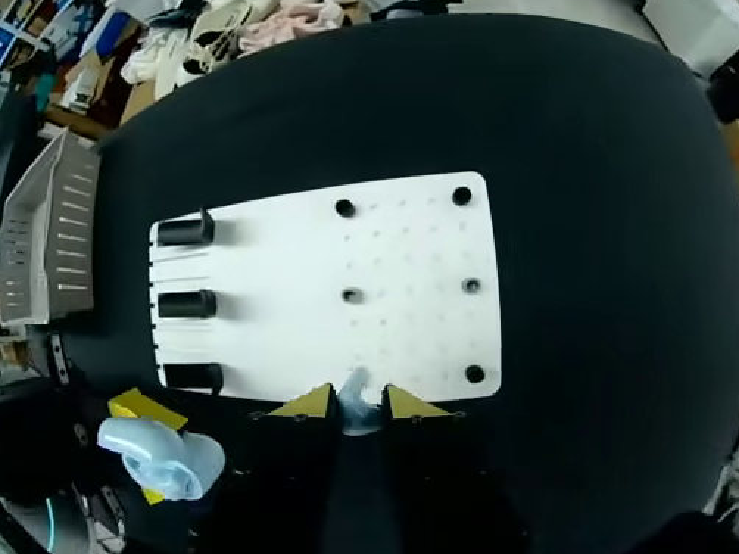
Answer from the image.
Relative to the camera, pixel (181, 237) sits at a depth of 215 mm.
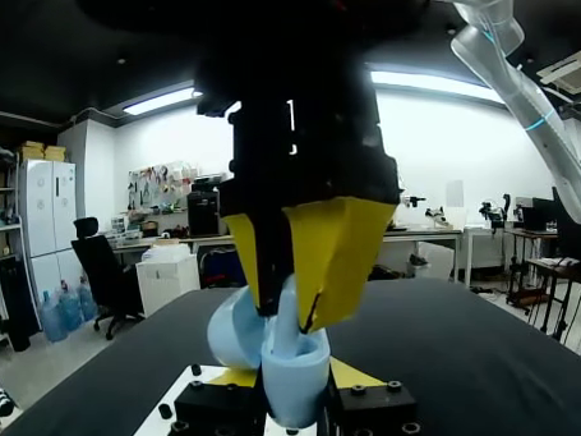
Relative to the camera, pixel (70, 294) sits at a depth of 2040 mm.
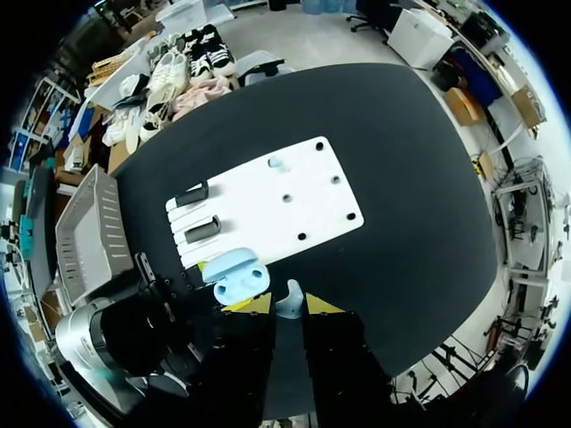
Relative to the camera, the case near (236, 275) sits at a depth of 146 mm.
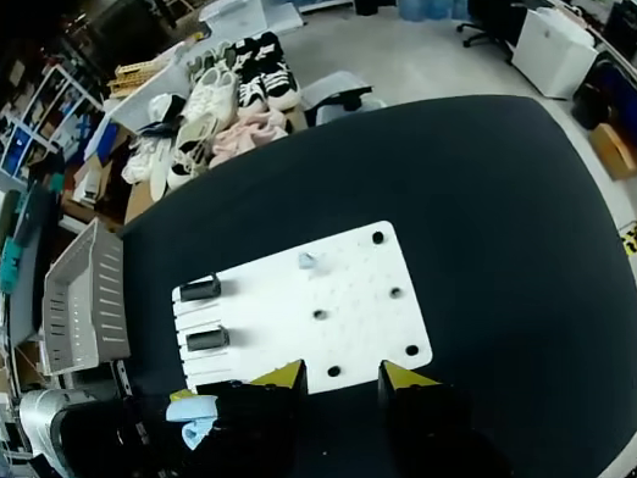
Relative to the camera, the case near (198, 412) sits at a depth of 116 mm.
